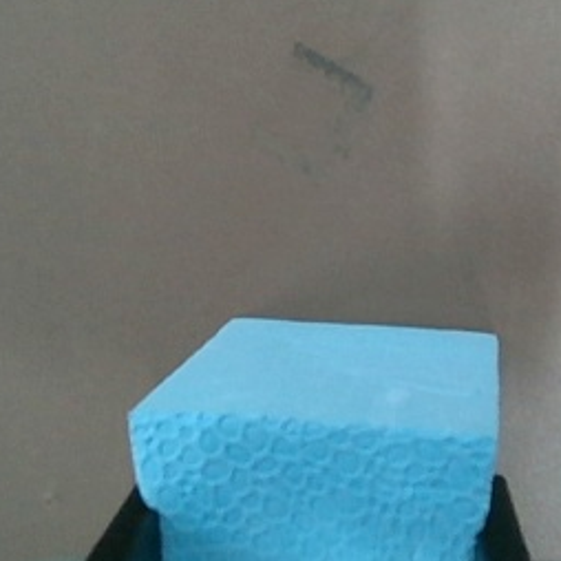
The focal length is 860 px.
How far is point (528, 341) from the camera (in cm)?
18.7
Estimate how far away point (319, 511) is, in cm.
13.2
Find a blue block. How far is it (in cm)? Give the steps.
Pixel: (316, 458)
Endpoints: (164, 532), (478, 532)
Size in the image = 478 - 164 = 314 px
Real size ≈ 4.9 cm
Depth = focal length × real size / size in the image = 860 × 4.9 / 314 = 13.4 cm
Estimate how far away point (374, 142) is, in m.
0.18
